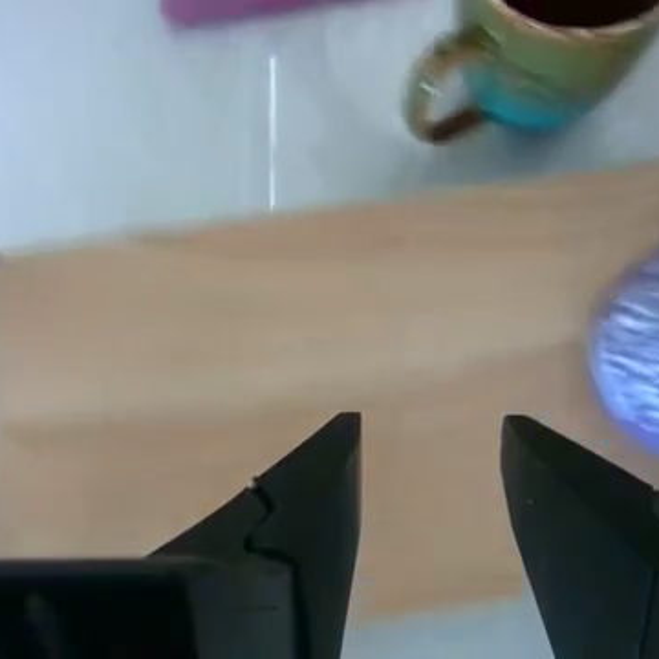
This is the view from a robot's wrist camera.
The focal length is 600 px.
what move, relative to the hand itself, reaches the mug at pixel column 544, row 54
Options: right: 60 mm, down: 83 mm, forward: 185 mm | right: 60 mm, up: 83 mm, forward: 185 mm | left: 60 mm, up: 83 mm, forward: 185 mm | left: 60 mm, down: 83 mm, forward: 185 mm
right: 60 mm, up: 83 mm, forward: 185 mm

